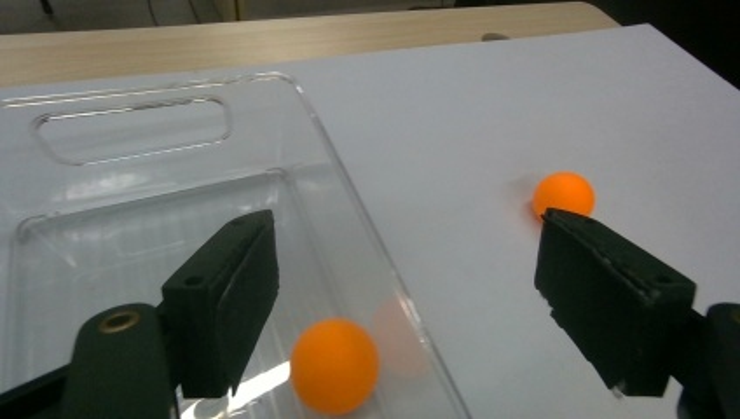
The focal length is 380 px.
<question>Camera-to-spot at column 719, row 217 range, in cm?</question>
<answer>32.4 cm</answer>
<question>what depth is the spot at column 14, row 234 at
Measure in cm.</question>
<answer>20.4 cm</answer>
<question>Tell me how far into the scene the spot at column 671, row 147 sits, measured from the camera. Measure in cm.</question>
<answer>37.1 cm</answer>
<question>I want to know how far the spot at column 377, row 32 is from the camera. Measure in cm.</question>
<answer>42.8 cm</answer>
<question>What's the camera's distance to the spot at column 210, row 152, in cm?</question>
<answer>25.1 cm</answer>
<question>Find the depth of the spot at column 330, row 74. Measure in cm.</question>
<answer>33.5 cm</answer>
